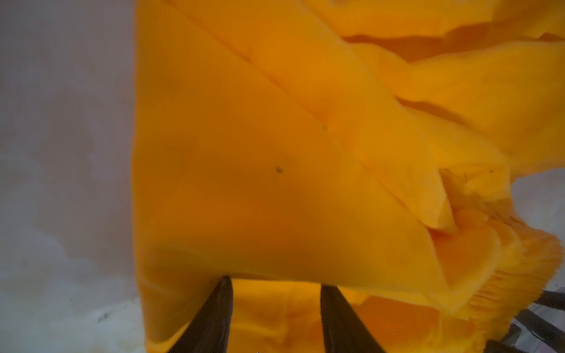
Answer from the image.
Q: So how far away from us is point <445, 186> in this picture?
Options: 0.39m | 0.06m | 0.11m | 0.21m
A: 0.11m
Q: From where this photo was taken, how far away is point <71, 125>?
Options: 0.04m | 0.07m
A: 0.07m
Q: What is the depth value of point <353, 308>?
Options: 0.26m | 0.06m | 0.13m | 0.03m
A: 0.13m
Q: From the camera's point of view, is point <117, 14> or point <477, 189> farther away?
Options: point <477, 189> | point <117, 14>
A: point <477, 189>
